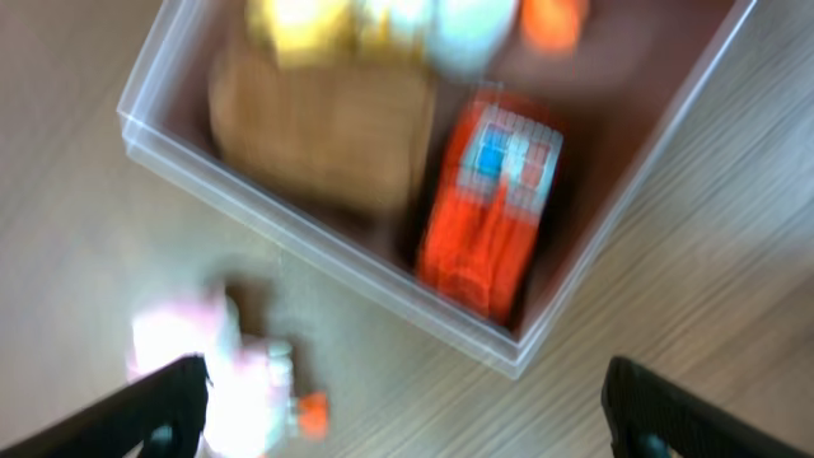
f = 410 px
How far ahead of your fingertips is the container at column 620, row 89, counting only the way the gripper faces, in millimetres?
About 181 millimetres along the axis.
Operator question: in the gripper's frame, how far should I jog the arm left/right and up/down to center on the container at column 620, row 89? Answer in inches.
Go 4.9 inches to the right and 1.6 inches up.
